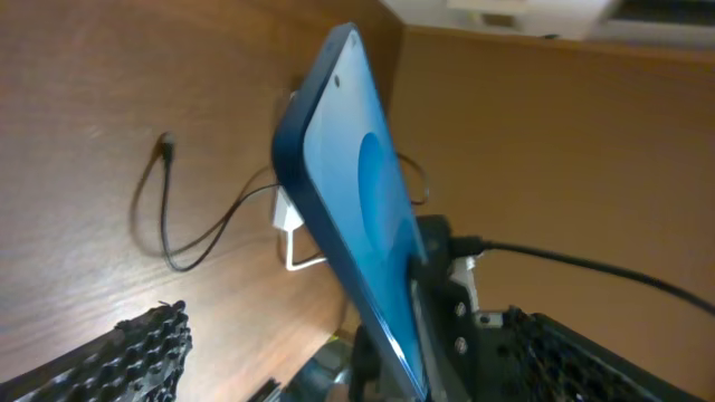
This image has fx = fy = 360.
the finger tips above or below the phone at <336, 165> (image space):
below
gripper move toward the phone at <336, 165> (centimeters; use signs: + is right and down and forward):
[0, -4, 2]
